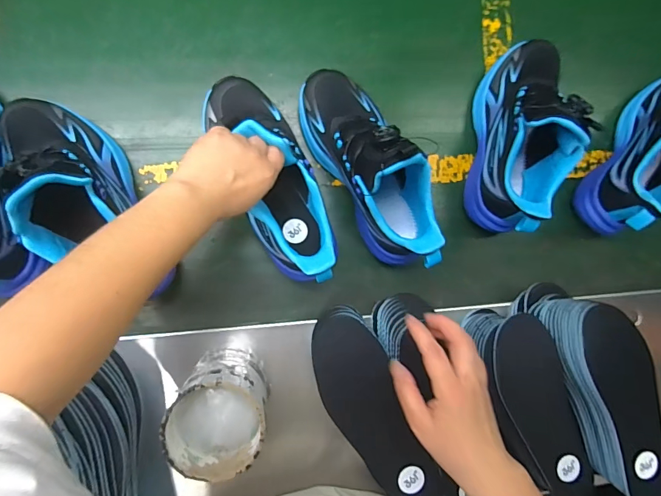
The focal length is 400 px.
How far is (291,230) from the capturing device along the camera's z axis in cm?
44.9

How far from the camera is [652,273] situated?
555 mm

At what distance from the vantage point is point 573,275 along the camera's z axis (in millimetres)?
525

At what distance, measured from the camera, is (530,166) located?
0.487 m

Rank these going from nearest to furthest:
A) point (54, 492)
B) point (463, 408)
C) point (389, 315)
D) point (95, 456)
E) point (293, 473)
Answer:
point (54, 492) < point (463, 408) < point (95, 456) < point (389, 315) < point (293, 473)

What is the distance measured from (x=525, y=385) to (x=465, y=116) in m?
0.341

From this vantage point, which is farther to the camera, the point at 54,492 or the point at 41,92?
the point at 41,92

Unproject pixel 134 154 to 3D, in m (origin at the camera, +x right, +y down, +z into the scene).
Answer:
(-0.223, -0.106, 0.460)

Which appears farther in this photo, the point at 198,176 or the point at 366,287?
the point at 366,287

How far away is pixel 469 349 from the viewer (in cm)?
33.2

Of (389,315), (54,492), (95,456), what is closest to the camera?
(54,492)

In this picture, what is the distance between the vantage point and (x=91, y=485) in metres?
0.332

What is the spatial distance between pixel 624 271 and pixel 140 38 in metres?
0.683

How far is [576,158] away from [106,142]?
503mm

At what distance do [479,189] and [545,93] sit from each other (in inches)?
5.16

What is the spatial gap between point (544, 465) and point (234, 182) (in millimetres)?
456

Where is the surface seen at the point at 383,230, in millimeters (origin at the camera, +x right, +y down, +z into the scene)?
(54, -18, 404)

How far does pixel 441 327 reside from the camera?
1.144 feet

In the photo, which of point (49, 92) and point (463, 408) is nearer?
point (463, 408)

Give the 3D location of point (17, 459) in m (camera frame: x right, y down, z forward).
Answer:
(-0.142, 0.097, 0.185)

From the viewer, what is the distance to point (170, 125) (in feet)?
1.518

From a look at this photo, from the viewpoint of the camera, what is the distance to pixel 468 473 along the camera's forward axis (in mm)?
305

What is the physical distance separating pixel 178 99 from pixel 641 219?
0.538m
